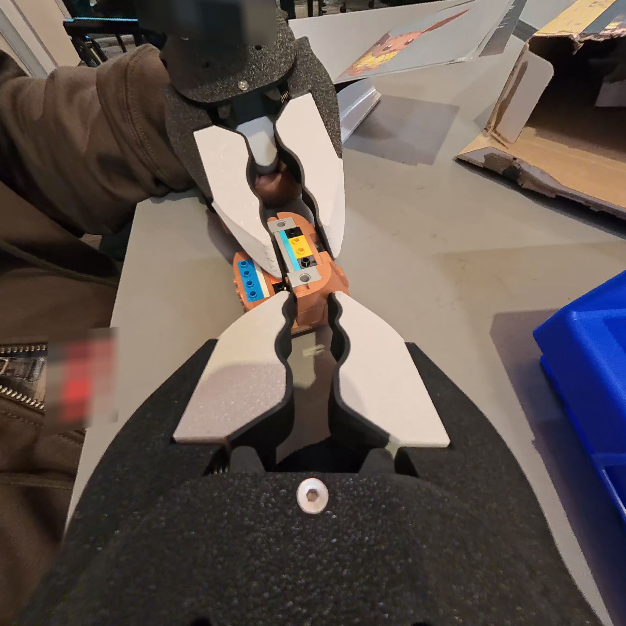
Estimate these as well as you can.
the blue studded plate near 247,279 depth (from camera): 0.15 m
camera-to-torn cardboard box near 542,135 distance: 0.28 m
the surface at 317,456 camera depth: 0.15 m
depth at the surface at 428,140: 0.29 m
